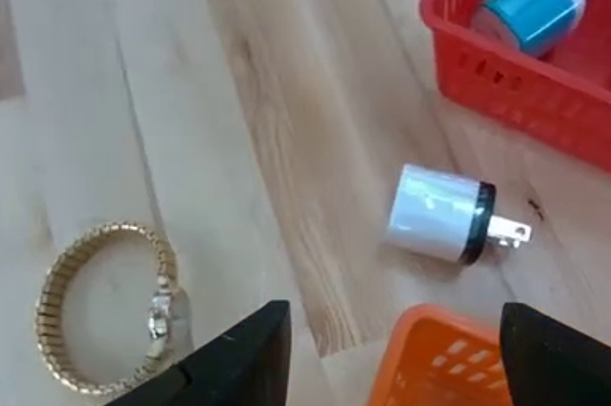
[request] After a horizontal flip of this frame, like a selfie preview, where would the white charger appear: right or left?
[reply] left
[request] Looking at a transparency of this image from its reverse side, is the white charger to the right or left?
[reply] left
